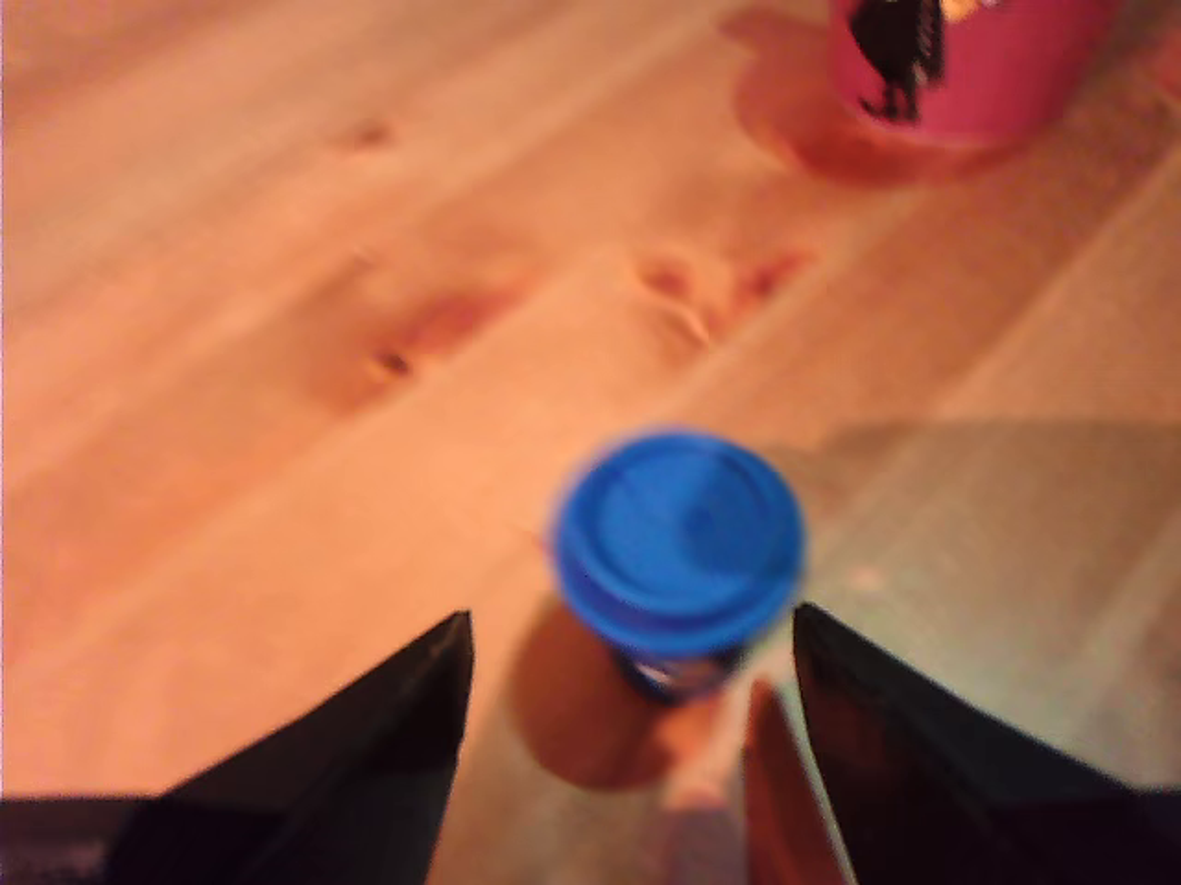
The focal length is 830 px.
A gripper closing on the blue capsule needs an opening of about 3 cm.
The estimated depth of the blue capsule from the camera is 11 cm.
